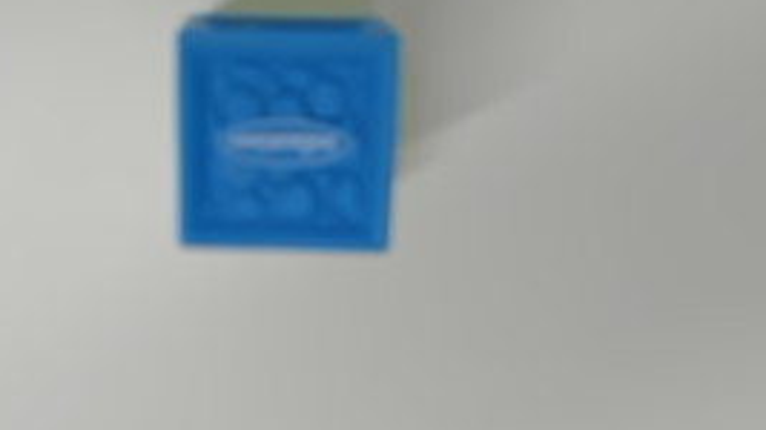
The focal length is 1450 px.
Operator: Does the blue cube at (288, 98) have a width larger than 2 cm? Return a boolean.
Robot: True
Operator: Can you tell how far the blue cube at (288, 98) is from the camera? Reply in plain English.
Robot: Roughly 35.3 cm.
